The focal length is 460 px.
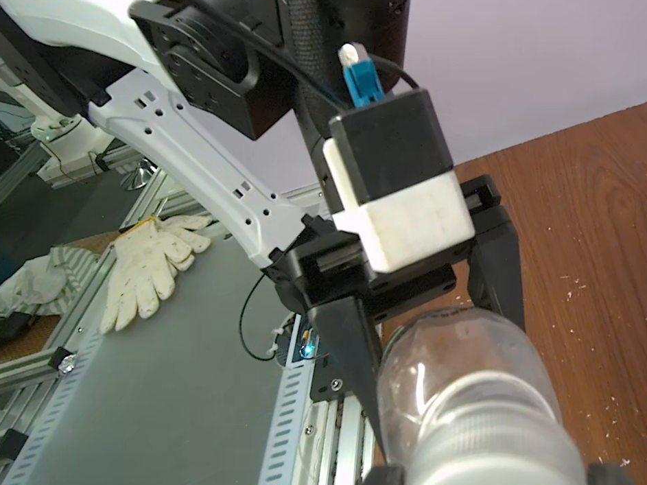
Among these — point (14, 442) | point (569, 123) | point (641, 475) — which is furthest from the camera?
point (14, 442)

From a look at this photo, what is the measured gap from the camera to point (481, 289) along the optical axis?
0.645 ft

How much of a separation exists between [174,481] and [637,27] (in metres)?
0.800

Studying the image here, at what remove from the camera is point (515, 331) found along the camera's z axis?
0.128 meters

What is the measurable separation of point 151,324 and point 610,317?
68.2cm

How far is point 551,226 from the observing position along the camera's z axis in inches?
21.33

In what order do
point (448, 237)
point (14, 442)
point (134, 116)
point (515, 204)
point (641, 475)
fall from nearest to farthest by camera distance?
1. point (448, 237)
2. point (641, 475)
3. point (134, 116)
4. point (515, 204)
5. point (14, 442)

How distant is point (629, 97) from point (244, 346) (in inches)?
26.19

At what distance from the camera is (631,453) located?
34.0 cm

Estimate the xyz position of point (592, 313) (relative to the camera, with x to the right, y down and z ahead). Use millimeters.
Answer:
(283, 73, 436)

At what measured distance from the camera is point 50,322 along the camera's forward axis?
110.0 centimetres

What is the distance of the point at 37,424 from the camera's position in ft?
2.635

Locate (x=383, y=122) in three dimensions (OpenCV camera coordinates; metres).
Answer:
(0.018, -0.032, 0.133)

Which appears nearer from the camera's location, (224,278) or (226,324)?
(226,324)

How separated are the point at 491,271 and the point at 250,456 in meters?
0.450

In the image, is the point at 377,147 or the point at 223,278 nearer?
the point at 377,147

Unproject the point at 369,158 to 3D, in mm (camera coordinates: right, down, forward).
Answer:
(14, -22, 134)

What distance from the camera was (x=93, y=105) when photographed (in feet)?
1.680

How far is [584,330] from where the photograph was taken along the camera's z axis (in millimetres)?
430

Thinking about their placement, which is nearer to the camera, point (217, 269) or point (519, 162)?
point (519, 162)

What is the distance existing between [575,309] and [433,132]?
41.0cm

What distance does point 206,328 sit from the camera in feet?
2.499

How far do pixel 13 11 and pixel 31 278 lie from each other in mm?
939
